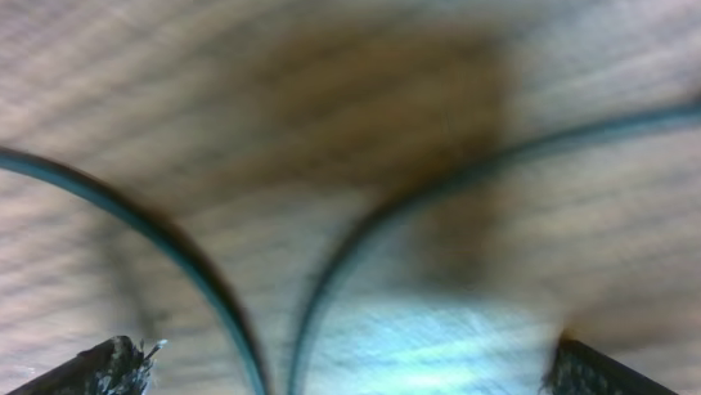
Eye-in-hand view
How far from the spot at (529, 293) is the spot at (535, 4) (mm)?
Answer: 57 mm
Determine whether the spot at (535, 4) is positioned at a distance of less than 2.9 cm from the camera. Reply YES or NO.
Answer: NO
